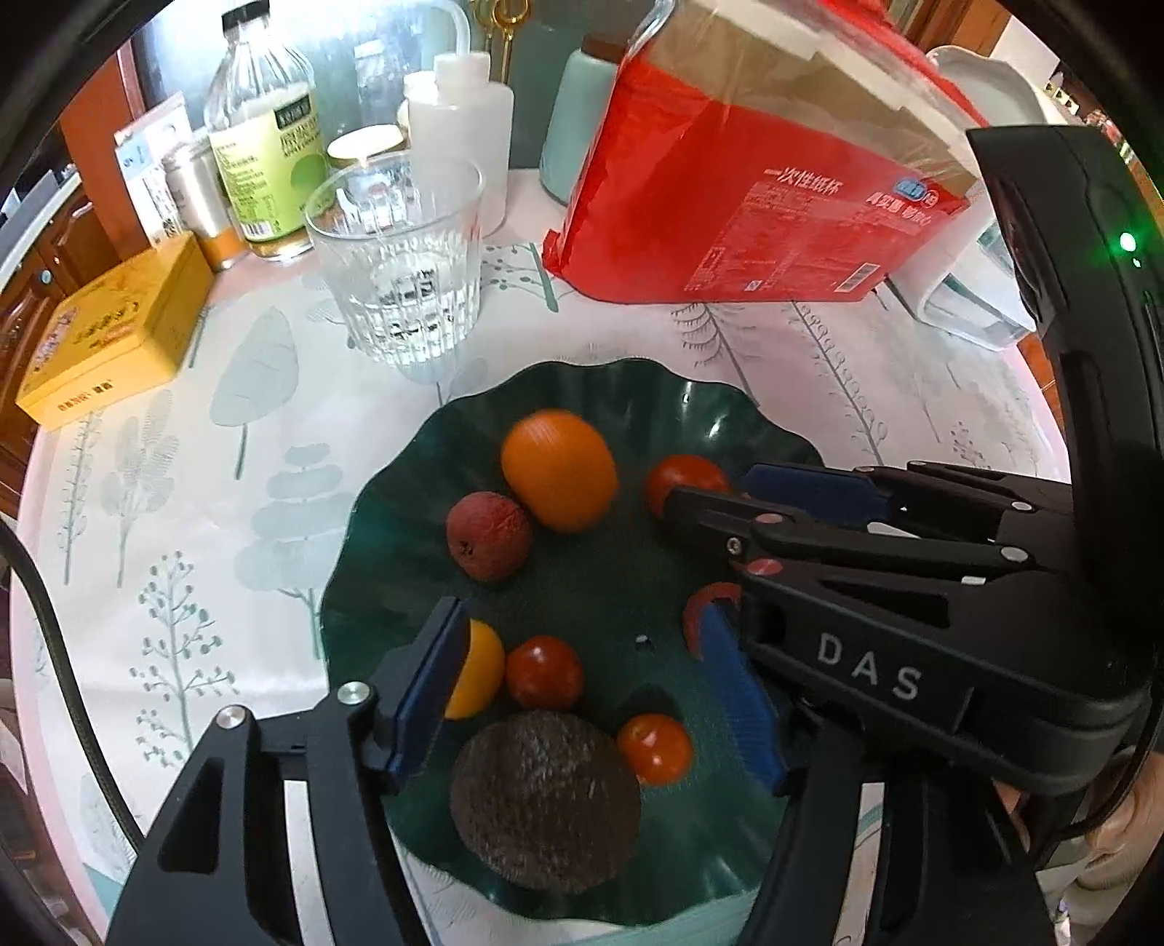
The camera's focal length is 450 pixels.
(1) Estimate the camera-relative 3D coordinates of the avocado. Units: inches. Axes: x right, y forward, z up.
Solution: (-0.3, 3.9, -3.3)
